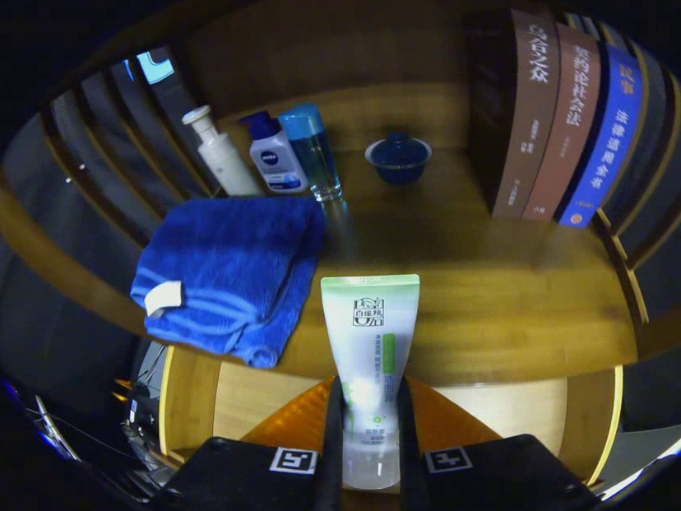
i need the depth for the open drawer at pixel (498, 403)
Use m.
It's 0.249 metres away.

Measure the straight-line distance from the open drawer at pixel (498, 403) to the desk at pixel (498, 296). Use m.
About 0.192 metres.

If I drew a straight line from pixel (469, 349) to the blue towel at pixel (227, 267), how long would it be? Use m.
Close to 0.212 metres.

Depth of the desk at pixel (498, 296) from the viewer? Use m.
Around 0.202 metres.

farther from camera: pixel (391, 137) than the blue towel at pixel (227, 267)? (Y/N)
Y

